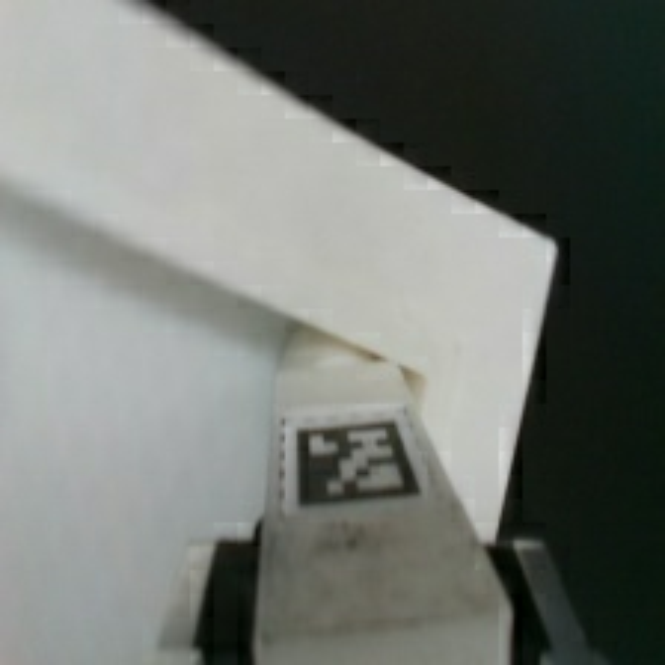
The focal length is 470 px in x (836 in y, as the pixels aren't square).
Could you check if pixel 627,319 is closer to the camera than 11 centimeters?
no
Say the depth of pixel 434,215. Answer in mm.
about 114 millimeters
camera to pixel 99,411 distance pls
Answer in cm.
about 13.9 centimeters
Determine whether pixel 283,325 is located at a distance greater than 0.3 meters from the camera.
no
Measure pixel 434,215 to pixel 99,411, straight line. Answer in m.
about 0.102 meters
